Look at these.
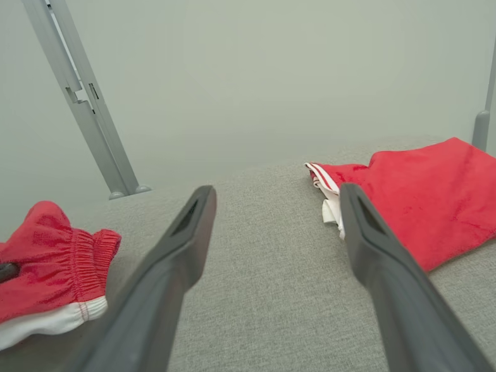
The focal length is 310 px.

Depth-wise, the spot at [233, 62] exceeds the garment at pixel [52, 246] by 43.0 cm.
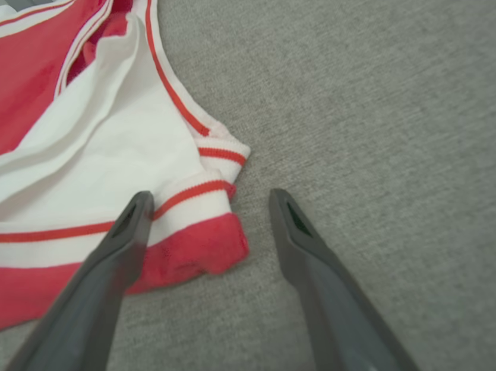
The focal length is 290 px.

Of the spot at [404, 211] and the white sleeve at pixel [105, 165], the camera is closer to the spot at [404, 211].
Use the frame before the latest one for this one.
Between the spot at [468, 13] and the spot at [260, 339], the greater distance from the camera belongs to the spot at [468, 13].
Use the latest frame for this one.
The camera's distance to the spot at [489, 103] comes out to 10.0 cm.
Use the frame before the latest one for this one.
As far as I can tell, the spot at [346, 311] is 23.8 cm from the camera.
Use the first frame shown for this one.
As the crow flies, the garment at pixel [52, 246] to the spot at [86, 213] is 21.7 cm.
